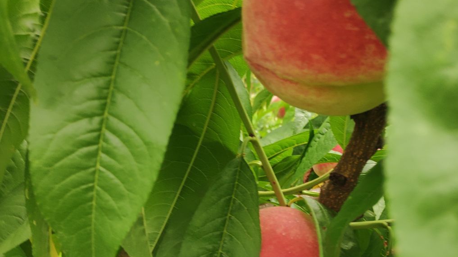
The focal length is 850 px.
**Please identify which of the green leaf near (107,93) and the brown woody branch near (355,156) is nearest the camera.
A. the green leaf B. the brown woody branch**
A. the green leaf

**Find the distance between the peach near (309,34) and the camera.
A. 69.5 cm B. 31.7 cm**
B. 31.7 cm

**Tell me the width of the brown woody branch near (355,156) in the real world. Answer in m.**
0.012 m

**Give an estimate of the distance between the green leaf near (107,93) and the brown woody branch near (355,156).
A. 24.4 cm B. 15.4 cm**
B. 15.4 cm

